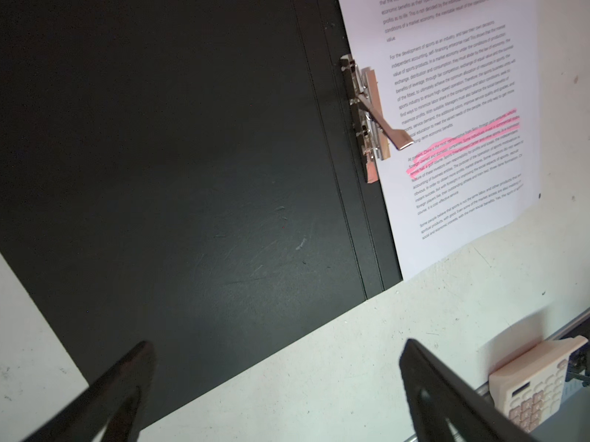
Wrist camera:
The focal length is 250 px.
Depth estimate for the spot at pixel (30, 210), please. About 0.140 m
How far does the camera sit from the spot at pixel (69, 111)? About 0.139 m
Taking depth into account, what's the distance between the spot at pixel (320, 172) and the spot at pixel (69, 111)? About 0.177 m
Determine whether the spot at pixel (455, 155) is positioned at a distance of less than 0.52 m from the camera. Yes
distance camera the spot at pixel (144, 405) About 0.084 m
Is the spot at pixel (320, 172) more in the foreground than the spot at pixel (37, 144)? No
